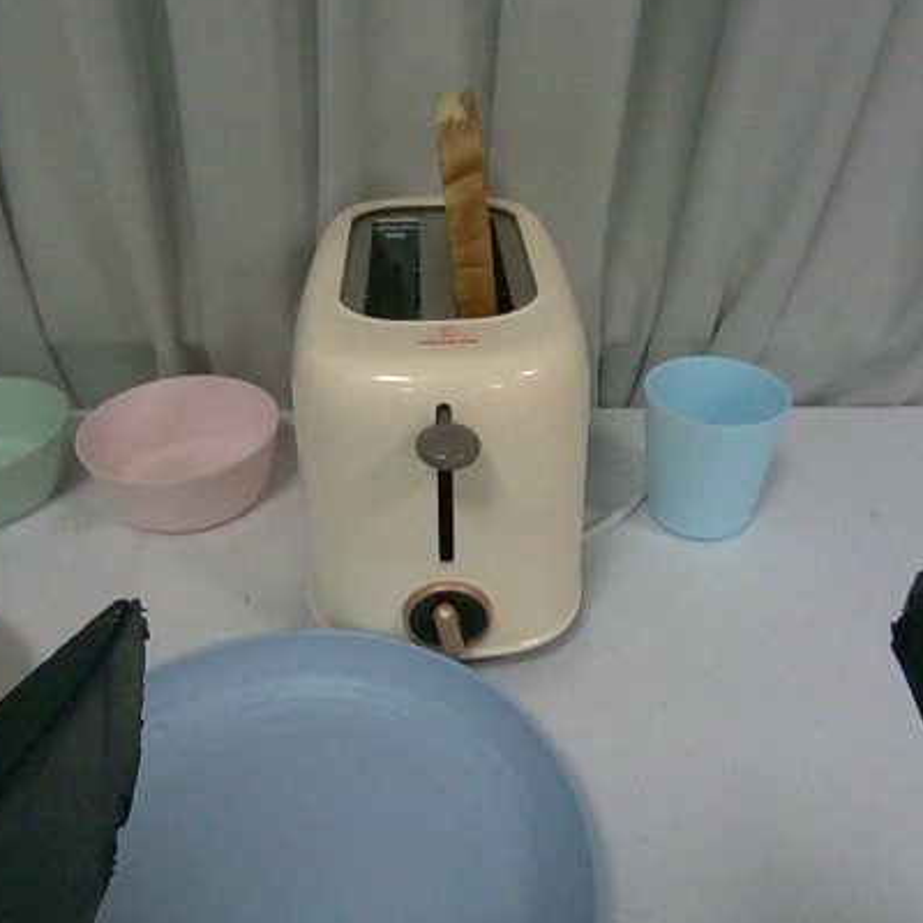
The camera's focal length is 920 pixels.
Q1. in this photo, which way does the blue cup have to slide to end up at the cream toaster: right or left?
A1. left

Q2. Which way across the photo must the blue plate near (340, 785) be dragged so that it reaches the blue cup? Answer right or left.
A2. right

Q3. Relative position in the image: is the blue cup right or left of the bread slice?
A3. right

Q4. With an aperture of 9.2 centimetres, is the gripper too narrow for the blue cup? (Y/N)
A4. N

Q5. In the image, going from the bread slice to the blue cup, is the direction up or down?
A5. down

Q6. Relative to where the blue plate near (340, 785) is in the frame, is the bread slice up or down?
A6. up

